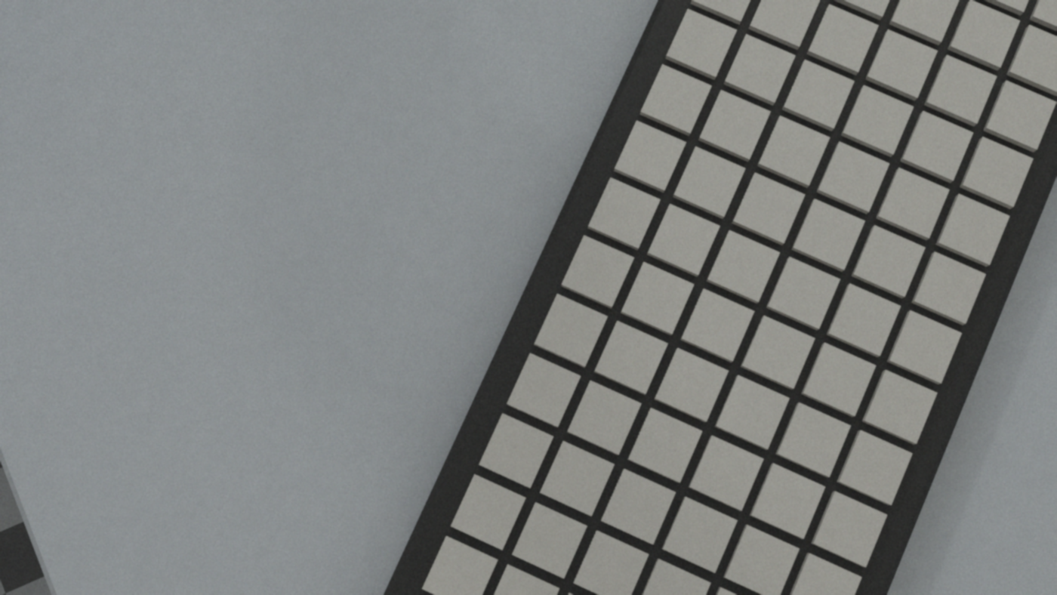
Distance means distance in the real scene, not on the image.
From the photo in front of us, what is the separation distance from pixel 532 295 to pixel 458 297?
0.03 m

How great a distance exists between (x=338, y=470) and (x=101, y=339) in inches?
3.21

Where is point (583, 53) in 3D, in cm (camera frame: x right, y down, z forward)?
(1.7, -7.6, 44.5)

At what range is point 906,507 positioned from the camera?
0.41 metres

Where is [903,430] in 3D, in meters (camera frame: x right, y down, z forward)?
(0.107, 0.038, 0.410)

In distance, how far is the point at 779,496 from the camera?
407 mm

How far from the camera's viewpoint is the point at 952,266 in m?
0.42

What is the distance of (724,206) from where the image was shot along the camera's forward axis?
421mm

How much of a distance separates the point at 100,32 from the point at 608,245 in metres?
0.17

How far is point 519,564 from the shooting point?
40.7 centimetres

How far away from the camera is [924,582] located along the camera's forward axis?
420 mm

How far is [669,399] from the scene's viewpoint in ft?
1.35

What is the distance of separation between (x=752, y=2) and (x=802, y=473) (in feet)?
0.46

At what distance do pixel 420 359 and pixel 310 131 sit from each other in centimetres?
7.8

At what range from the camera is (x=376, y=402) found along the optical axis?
428 mm

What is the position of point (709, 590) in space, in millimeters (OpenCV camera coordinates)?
(51, 83, 406)

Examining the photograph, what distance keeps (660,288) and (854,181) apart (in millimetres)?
66

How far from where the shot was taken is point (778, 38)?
1.409 feet
